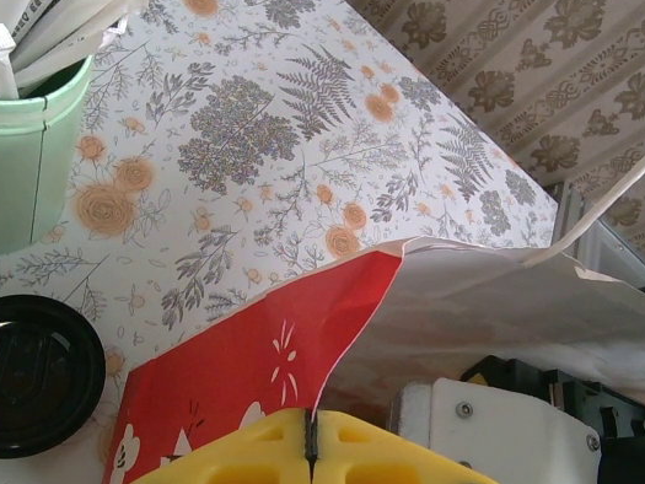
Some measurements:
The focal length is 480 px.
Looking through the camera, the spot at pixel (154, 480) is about 6.4 cm away.
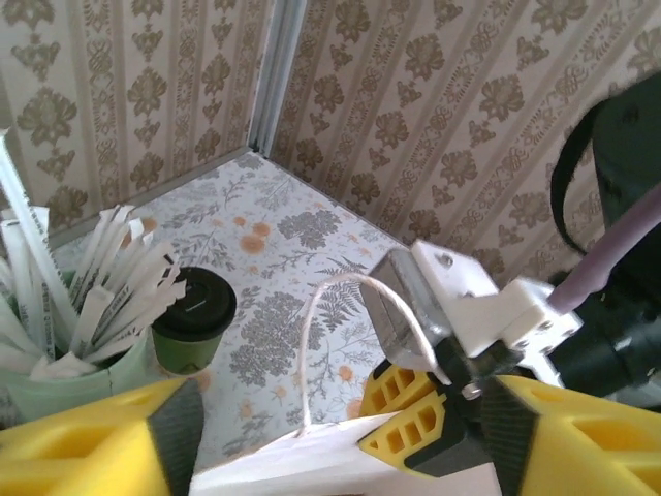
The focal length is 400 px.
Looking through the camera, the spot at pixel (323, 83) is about 76.1 cm away.
